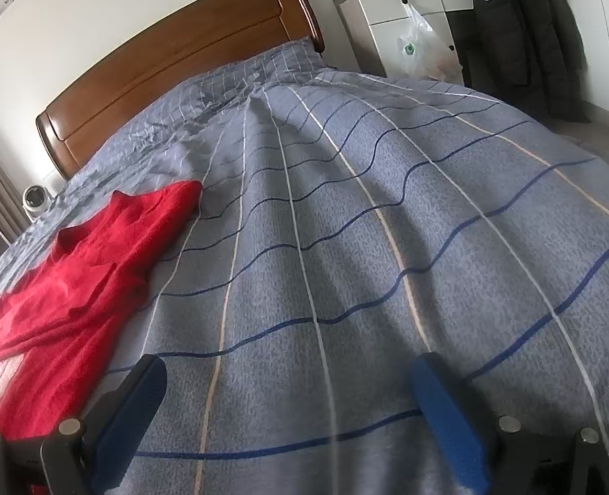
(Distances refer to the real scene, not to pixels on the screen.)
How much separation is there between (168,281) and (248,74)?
1301 millimetres

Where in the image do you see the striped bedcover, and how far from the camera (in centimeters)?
(335, 275), 15.2 centimeters

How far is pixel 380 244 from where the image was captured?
5.92 inches

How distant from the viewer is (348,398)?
0.10m

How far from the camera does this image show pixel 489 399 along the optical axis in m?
0.08

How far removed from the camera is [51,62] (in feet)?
4.32

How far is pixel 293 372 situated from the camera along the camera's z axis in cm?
11.8

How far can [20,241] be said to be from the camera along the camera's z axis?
855mm

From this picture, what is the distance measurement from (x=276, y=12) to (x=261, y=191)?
5.351 feet

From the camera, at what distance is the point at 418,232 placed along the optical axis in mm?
147

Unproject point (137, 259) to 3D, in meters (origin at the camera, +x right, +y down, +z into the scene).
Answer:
(-0.127, 0.008, 0.223)

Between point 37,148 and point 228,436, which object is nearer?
point 228,436

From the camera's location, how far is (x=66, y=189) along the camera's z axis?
1.31 metres

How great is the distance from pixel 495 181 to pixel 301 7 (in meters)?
1.72

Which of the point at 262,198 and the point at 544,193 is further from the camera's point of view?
the point at 262,198

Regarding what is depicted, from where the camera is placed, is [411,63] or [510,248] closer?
[510,248]

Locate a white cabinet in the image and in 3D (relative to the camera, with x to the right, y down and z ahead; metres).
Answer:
(387, 13), at (0.377, -1.033, 1.114)

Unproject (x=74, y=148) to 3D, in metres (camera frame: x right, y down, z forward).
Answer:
(-1.426, -0.653, 1.583)

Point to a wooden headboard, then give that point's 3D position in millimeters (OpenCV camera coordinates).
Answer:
(177, 64), at (-659, -988, 1429)

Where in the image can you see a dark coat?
(518, 29)

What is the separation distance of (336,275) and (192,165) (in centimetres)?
31.9
